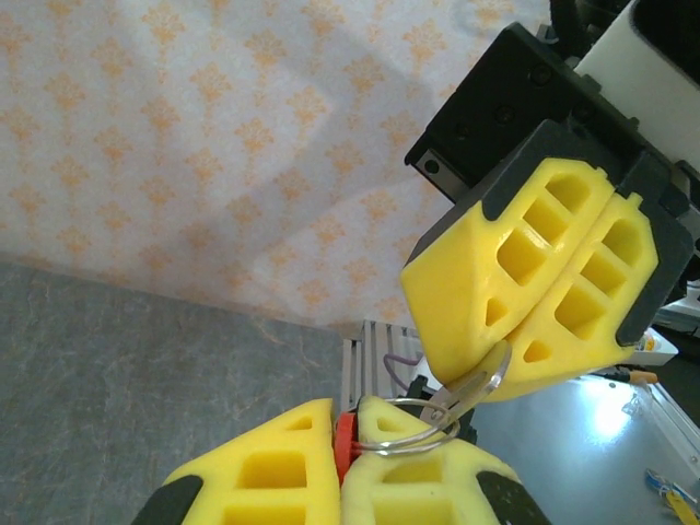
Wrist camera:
1. What is the depth value of the surface at (247, 325)? Tell me briefly.
I'd estimate 70.2cm.
2. Depth of the surface at (517, 152) from the viewer? Tell me briefly.
About 10.6cm.
3. What's the camera depth reading for the pale silvery key at (489, 383)? Tell me briefly.
Around 8.6cm.
4. Of the surface at (642, 43) and the surface at (259, 373), which lies nearer to the camera? Tell me briefly.
The surface at (642, 43).
5. does the surface at (193, 51) sit closer to the lens than the surface at (567, 277) does
no
